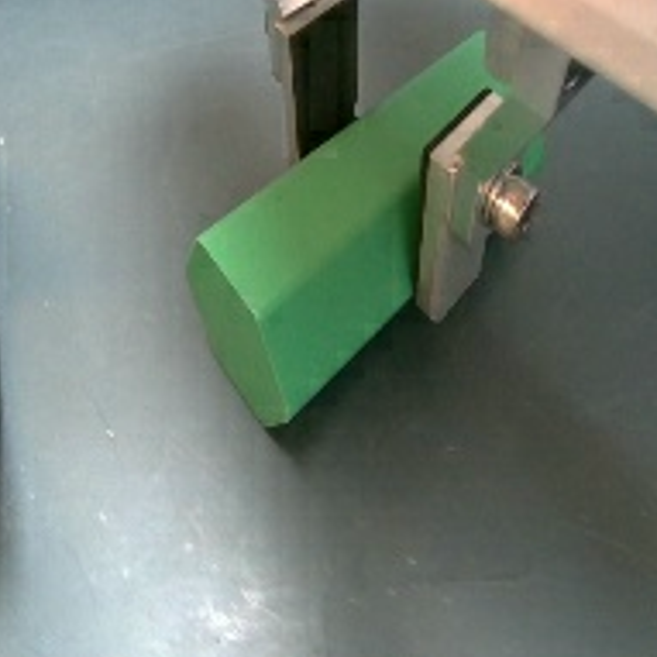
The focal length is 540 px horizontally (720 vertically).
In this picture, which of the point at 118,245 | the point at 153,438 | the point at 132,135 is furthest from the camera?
the point at 132,135

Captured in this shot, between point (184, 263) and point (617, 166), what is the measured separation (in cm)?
15.3

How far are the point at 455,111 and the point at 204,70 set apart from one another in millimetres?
102

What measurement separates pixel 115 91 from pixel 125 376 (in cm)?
9.2

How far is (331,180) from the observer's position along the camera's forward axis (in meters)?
0.133

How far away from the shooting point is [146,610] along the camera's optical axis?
0.389 ft

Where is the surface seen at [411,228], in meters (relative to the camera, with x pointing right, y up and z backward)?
(0.022, 0.019, -0.139)

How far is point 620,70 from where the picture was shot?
0.213 ft

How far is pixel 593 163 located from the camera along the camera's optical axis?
0.188 m

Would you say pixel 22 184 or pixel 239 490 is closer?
pixel 239 490

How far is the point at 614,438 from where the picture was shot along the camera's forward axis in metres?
0.140

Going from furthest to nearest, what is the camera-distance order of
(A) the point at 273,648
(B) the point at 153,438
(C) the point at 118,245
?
(C) the point at 118,245 → (B) the point at 153,438 → (A) the point at 273,648

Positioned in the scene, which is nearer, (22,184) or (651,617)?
(651,617)

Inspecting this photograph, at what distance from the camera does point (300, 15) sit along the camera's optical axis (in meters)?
0.135

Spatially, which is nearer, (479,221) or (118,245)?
(479,221)

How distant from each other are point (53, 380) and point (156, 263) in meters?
0.037

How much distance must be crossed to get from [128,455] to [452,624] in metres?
0.082

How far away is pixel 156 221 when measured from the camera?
0.551ft

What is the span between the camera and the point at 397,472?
134 millimetres

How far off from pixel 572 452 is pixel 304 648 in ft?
0.255

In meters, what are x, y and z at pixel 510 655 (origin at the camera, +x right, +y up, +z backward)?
(0.040, -0.054, -0.116)

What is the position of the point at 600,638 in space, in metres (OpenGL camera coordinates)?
(0.062, -0.053, -0.118)

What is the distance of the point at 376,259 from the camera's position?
0.134 metres
